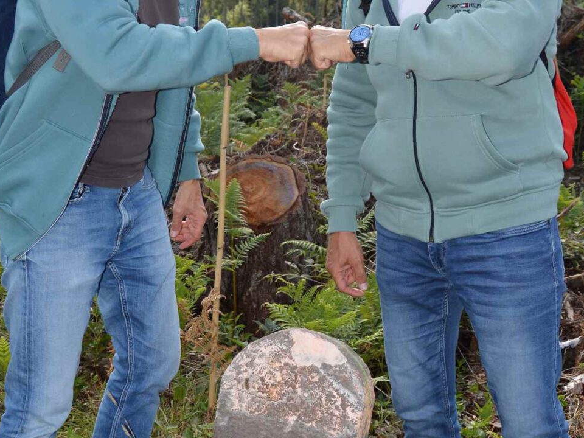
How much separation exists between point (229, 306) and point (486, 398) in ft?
5.67

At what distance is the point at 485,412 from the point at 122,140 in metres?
2.21

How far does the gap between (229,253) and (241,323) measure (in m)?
0.48

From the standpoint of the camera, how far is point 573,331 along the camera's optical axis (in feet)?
13.6

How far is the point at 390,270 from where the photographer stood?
7.85ft

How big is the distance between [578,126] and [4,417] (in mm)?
7167

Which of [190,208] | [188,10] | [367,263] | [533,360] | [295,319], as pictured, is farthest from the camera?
[367,263]

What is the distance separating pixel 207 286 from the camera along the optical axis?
15.0ft

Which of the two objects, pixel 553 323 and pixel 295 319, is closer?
pixel 553 323

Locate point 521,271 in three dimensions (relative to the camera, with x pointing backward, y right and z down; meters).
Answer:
(-2.06, 0.72, 0.17)

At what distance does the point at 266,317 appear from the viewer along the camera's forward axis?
428cm

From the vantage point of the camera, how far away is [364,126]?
8.57 ft

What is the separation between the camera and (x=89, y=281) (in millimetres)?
2225

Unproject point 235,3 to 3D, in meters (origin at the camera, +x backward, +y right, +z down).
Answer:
(-11.74, -1.03, -3.91)

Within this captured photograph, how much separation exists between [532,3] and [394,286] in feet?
3.46

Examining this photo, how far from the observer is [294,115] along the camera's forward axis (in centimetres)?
731

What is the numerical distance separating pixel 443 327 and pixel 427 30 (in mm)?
1087

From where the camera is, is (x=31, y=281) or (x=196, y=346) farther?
(x=196, y=346)

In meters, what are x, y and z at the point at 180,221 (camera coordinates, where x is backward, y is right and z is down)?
(-3.01, -0.52, 0.01)

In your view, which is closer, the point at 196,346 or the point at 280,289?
the point at 196,346

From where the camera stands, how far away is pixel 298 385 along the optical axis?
2.33 metres

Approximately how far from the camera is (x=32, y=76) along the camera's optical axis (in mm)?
2032

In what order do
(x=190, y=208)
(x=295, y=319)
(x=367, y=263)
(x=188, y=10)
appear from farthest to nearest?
(x=367, y=263), (x=295, y=319), (x=190, y=208), (x=188, y=10)
